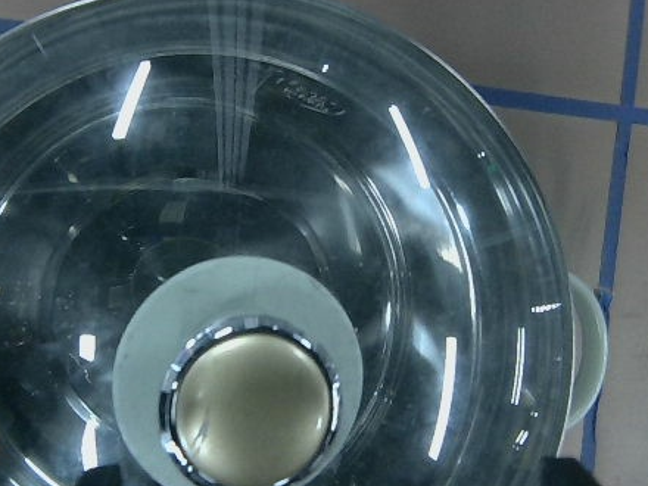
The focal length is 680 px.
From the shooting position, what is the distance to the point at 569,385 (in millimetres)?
245

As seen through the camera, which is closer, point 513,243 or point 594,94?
point 513,243

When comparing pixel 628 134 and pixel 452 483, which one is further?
pixel 628 134

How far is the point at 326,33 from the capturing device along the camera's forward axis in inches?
8.80

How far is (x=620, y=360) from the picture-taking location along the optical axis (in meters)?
0.422

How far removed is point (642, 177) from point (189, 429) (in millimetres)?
349

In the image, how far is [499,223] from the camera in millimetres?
245

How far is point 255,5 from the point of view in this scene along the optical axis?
0.215 m

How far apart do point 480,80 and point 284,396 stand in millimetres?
273

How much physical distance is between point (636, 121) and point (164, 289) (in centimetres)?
33.5

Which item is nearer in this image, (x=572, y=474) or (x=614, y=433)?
(x=572, y=474)

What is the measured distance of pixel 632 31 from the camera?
0.408 metres

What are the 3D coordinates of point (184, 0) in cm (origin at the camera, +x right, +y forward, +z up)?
(-4.4, 20.9, 7.6)

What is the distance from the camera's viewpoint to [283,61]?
0.767ft

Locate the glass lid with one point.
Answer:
(388, 217)

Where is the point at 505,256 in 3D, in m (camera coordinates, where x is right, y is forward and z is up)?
(0.064, 0.248, -0.005)

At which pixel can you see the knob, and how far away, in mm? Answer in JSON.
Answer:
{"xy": [251, 410], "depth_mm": 161}

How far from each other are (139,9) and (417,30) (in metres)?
0.203

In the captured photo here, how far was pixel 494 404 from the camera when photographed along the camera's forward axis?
0.255 m
